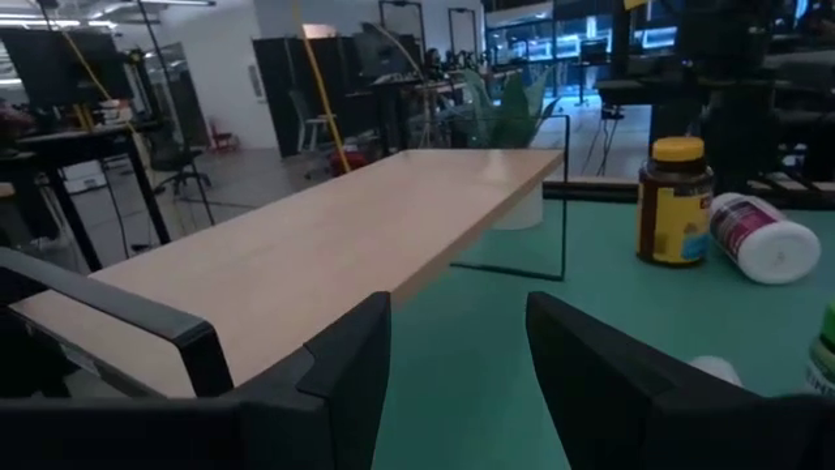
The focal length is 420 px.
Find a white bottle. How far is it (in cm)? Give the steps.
Pixel: (773, 247)
Opposite edges: (741, 269), (778, 210)
Span in the image = √((778 - 741)² + (269 - 210)²) = 70 px
True span ≈ 6.8 cm
Distance from the camera = focal length · true span / span in the image = 420 · 6.8 / 70 = 40.8 cm
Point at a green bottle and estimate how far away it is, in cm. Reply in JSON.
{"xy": [816, 380], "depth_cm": 23.3}
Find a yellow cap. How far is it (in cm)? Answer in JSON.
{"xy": [673, 149], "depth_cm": 44.4}
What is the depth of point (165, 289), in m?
0.224
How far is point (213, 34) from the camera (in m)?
4.616
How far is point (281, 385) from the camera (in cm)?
6.1
